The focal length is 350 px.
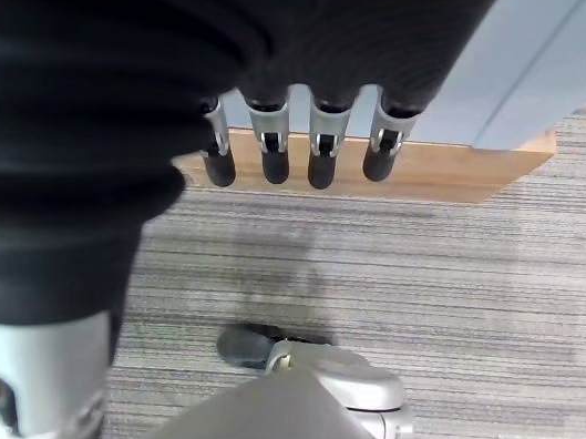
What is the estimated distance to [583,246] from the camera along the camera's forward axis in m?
0.618

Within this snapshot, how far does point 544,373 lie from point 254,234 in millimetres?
521

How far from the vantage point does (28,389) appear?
5.4cm

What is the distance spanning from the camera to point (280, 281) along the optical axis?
58.6 centimetres

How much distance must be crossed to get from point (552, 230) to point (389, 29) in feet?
2.296

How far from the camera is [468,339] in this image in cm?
57.3

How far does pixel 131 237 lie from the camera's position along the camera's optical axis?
60 millimetres

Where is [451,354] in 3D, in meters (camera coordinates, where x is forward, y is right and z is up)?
(0.567, 0.258, -0.219)

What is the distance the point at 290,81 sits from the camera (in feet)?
0.327

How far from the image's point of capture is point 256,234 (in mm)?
601

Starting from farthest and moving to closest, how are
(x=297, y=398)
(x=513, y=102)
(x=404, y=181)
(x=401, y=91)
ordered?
(x=404, y=181), (x=513, y=102), (x=297, y=398), (x=401, y=91)

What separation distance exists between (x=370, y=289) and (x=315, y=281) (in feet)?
0.311

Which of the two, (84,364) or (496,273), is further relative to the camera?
(496,273)

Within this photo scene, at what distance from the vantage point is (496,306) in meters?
0.589

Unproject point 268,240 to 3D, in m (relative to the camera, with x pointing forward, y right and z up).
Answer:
(0.601, -0.042, -0.036)

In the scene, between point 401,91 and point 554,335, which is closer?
point 401,91

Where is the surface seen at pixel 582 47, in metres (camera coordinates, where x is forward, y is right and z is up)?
(0.285, 0.228, 0.135)

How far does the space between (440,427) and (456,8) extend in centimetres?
62.1

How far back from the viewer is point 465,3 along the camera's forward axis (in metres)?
0.072

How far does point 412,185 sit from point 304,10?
53.4cm

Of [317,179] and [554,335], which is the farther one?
[554,335]

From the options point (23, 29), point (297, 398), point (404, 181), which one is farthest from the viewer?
point (404, 181)

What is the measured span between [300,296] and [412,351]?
0.202 meters
